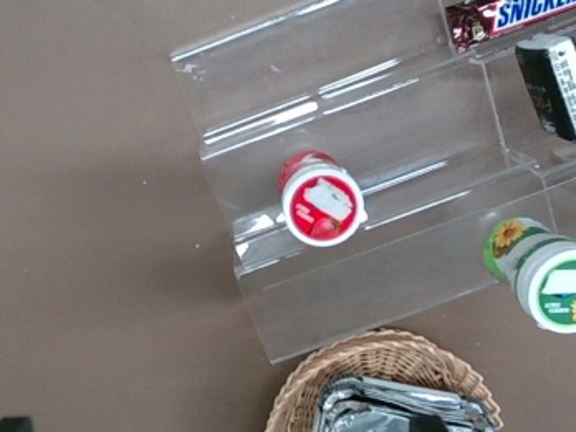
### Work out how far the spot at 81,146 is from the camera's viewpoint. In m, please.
0.575

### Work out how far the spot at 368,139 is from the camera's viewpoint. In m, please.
0.584

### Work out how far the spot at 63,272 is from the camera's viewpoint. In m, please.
0.605

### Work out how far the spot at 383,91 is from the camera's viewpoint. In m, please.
0.569

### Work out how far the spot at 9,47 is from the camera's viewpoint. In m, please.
0.547

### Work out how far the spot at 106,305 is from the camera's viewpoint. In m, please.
0.617

